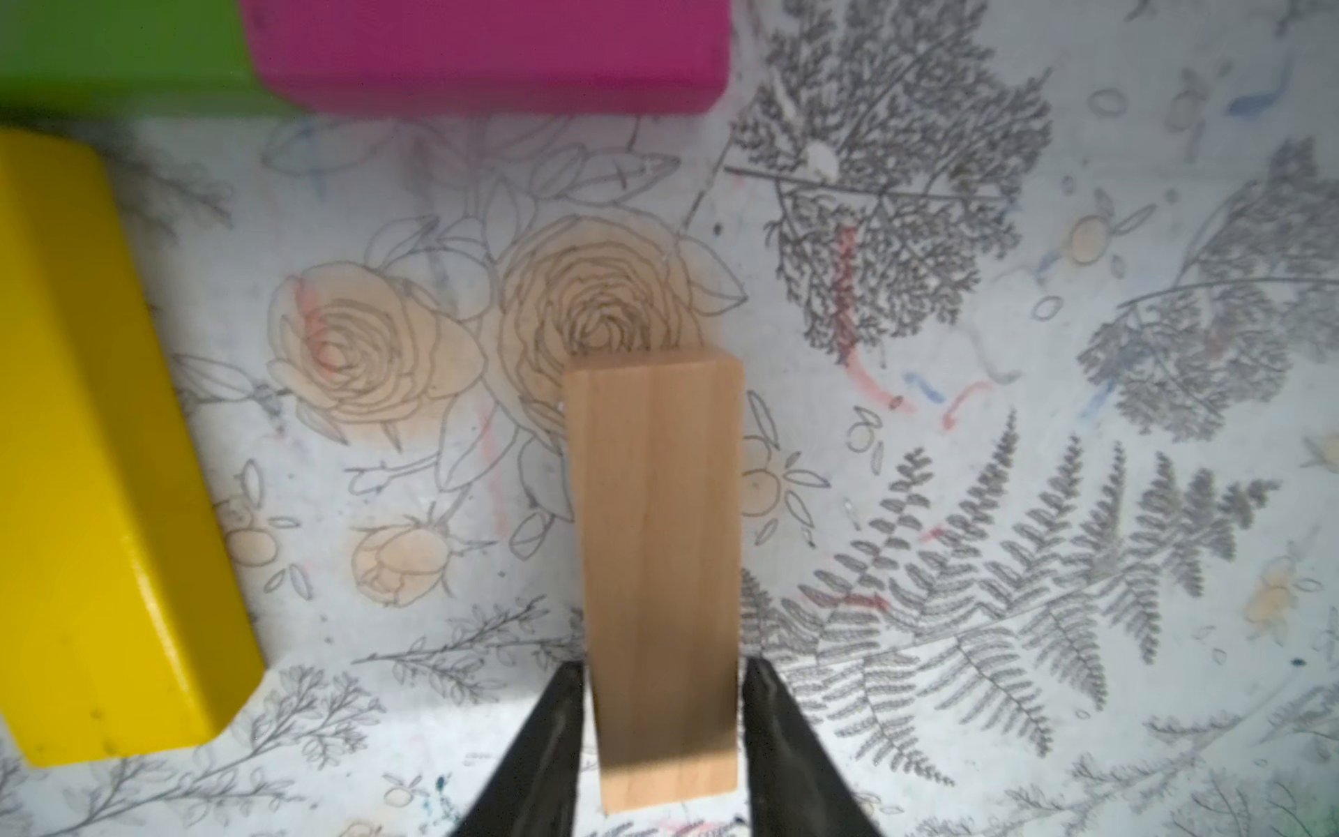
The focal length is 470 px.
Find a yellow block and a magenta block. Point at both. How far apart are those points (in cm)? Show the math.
Yellow block: at (132, 667), depth ≈ 7.7 cm
Magenta block: at (346, 56), depth ≈ 5.8 cm
Offset in the image plane ≈ 9.4 cm
Depth offset = 7.7 - 5.8 = 1.9 cm
Distance = √(offset in the image plane² + depth offset²) = √(9.4² + 1.9²) = 9.6 cm
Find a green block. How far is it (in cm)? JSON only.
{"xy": [127, 47], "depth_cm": 5.5}
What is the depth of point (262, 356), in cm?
7.9
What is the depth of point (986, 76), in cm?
8.3
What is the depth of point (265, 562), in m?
0.09
